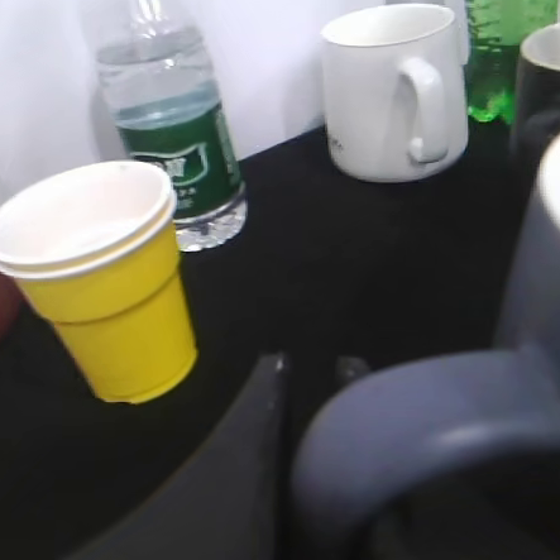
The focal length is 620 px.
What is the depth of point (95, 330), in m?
0.234
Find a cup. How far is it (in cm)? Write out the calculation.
Pixel: (396, 123)
Endpoints: (325, 99), (462, 87)
Span in pixels = √((462 − 325)² + (99 − 87)²) = 138 px
Actual span ≈ 8.3 cm
Distance = focal length × actual span ÷ span in pixels = 620 × 8.3 ÷ 138 = 37.3 cm
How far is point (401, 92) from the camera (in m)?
0.356
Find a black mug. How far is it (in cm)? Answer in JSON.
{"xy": [554, 89], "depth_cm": 27.6}
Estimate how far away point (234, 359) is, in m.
0.269
